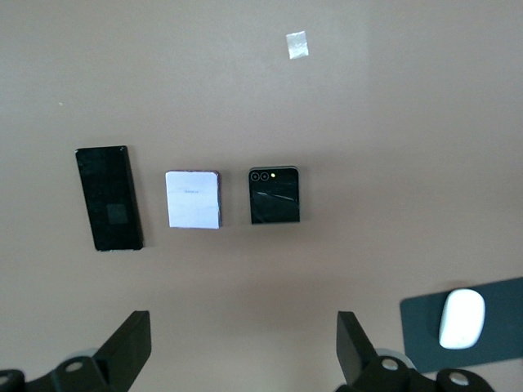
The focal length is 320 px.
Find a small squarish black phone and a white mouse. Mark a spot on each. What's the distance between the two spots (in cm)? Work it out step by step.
Small squarish black phone: pixel (275, 197), depth ~ 45.9 cm
White mouse: pixel (462, 317), depth ~ 50.7 cm
Difference across the image ~ 36.0 cm
Depth difference = 50.7 - 45.9 = 4.8 cm
Distance = sqrt(difference across the image**2 + depth difference**2) = sqrt(36.0**2 + 4.8**2) = 36.3 cm
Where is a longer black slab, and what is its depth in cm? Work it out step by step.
Location: (109, 198)
Edge pixels: (100, 147), (119, 250)
Size in the image = sqrt((119 - 100)**2 + (250 - 147)**2) = 105 px
Real size ~ 15.8 cm
Distance from the camera = focal length * real size / size in the image = 320 * 15.8 / 105 = 48.2 cm
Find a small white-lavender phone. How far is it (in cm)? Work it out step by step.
Location: (193, 198)
Edge pixels: (193, 171), (193, 228)
Size in the image = 228 - 171 = 57 px
Real size ~ 8.5 cm
Distance from the camera = focal length * real size / size in the image = 320 * 8.5 / 57 = 47.7 cm
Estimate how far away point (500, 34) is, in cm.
40.1
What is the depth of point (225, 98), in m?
0.427
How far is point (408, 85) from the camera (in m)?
0.420
